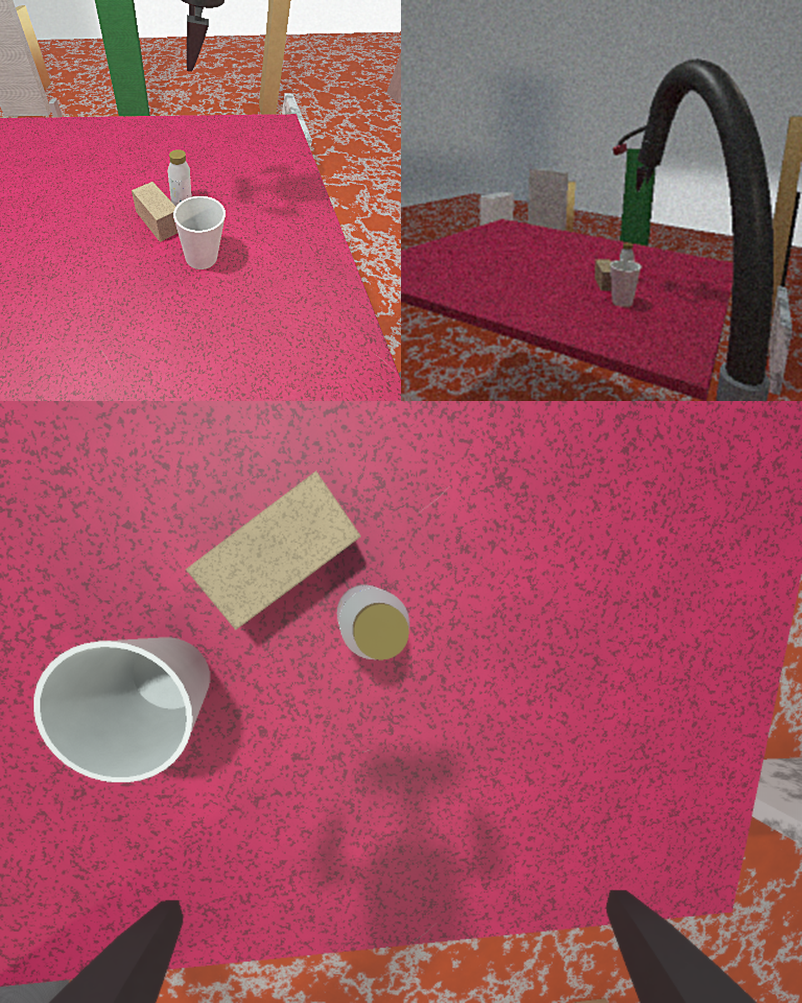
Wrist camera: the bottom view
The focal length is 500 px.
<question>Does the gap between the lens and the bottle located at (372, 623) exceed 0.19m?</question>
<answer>yes</answer>
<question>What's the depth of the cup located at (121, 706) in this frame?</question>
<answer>0.344m</answer>
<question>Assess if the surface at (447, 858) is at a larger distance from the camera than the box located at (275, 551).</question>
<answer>yes</answer>
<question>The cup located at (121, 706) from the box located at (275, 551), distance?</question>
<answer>0.152m</answer>
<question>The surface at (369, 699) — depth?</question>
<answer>0.401m</answer>
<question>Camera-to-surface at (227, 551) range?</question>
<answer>0.305m</answer>
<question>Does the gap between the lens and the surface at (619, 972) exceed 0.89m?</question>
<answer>yes</answer>
